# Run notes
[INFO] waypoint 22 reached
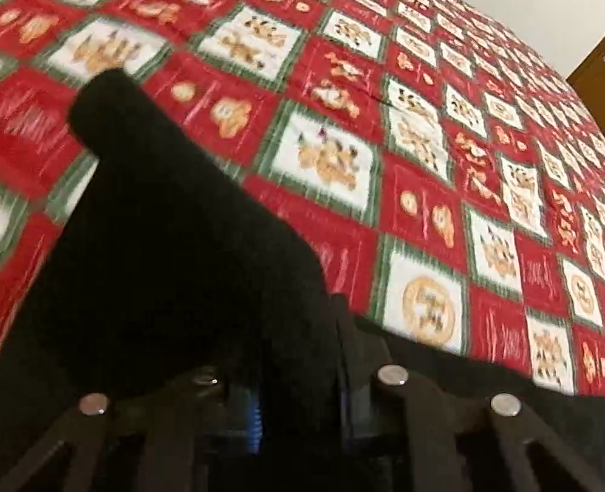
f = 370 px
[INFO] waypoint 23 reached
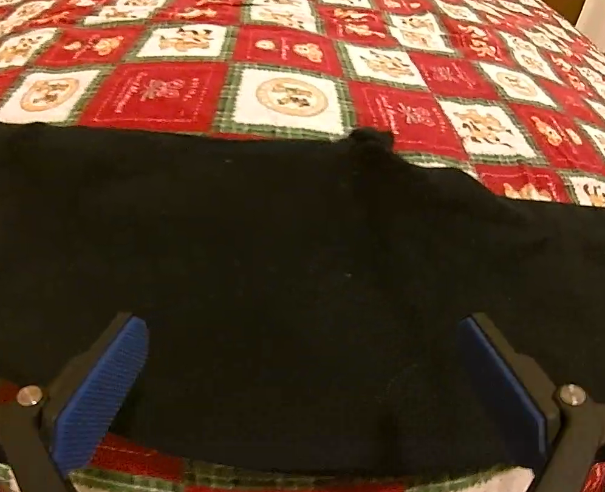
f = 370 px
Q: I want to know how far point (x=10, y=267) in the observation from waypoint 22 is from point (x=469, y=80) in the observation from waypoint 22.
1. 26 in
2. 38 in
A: 1.
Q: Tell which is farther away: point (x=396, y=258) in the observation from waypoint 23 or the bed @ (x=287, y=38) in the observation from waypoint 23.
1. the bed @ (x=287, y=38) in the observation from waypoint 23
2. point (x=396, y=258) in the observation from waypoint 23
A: 1.
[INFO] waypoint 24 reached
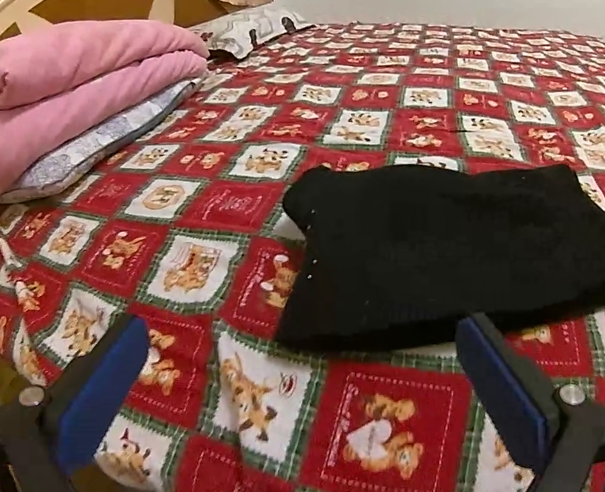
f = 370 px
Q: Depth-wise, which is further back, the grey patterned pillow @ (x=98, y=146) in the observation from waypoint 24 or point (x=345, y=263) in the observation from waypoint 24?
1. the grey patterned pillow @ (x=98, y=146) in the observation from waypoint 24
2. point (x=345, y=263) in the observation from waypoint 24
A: 1.
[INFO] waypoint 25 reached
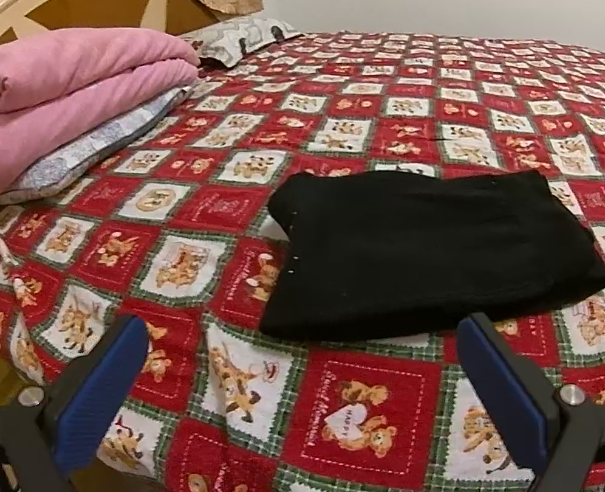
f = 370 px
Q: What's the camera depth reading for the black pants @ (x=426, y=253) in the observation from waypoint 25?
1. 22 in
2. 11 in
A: 2.
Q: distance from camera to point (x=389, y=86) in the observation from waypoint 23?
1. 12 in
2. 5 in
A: 1.
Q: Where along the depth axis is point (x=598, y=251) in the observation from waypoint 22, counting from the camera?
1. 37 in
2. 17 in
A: 2.
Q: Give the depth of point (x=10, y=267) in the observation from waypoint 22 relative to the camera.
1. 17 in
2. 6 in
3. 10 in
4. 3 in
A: 2.
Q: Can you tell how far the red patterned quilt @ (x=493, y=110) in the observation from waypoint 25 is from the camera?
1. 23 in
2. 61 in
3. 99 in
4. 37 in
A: 1.
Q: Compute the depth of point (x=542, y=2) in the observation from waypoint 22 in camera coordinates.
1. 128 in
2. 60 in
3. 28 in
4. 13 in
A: 2.
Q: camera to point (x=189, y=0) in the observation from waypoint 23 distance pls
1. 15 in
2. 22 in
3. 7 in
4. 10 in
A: 1.
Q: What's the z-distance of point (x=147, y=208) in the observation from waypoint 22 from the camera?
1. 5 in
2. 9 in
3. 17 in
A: 1.
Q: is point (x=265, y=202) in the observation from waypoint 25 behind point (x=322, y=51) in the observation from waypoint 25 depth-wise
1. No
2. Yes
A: 1.
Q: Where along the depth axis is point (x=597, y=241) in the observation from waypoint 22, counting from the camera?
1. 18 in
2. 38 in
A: 1.
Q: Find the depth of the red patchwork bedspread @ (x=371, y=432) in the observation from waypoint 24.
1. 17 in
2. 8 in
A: 2.
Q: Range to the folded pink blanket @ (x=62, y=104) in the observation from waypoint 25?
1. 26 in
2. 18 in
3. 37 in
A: 2.
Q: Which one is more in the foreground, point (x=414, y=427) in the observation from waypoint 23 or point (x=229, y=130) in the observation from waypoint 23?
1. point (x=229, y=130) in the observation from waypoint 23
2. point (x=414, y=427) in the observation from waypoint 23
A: 2.
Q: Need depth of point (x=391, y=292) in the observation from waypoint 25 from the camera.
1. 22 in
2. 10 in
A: 2.
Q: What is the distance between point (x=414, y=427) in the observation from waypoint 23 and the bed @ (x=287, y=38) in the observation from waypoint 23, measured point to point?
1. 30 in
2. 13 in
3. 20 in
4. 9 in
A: 2.
